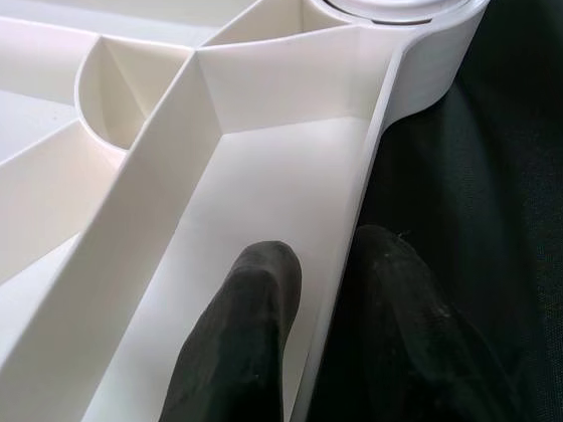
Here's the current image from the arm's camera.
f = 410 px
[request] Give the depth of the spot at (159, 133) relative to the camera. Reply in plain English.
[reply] Somewhere near 0.133 m.
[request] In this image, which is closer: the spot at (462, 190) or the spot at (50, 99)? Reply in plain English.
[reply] That's the spot at (462, 190).
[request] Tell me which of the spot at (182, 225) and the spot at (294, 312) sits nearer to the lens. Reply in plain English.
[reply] the spot at (294, 312)
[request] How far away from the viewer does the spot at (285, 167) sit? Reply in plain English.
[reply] Roughly 0.154 m.
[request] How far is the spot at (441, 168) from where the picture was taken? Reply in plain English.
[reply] That's 0.144 m.
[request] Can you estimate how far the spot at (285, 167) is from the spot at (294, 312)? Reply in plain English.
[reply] About 0.078 m apart.
